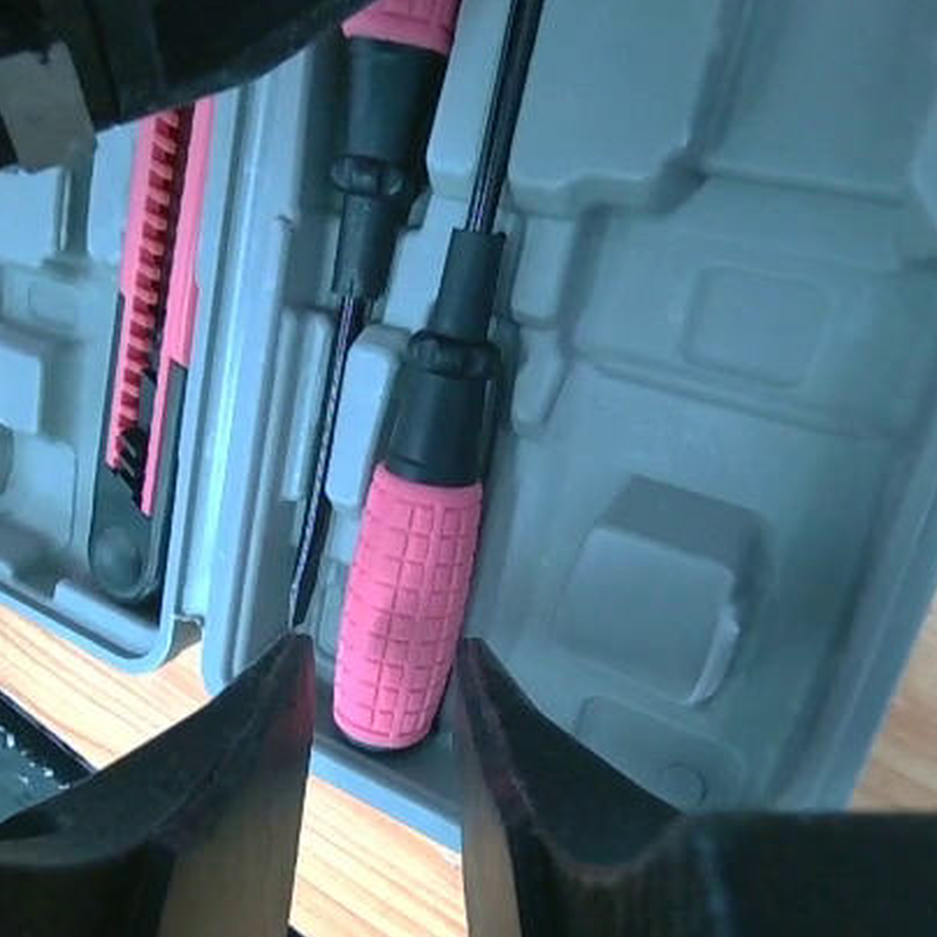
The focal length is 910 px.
**Question:** Tell me the sideways offset of the thin black shaft @ [490, 198] relative to the end effector. Measure in centimeters. Answer in JSON. Use signs: + is left.
**Answer:** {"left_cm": -2}

**Question:** The thin screwdriver @ [404, 35] within 6 cm of the fingers' ends? Answer in JSON.
**Answer:** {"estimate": false}

**Question:** How far should the end effector advance along its axis to be level with the thin black shaft @ [490, 198]? Measure in centimeters. Answer in JSON.
**Answer:** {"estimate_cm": 6}

**Question:** sideways move needed to align with the grey tool case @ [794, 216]? Measure in centimeters. Answer in JSON. Use signs: + is left.
**Answer:** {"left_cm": -6}

**Question:** would 9.9 cm of forward travel leave the gripper short of the grey tool case
Answer in JSON.
**Answer:** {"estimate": false}

**Question:** Give the along-axis distance from the fingertip plane to the pink-handled screwdriver @ [418, 536]. Measure in centimeters. Answer in JSON.
**Answer:** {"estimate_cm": 2}

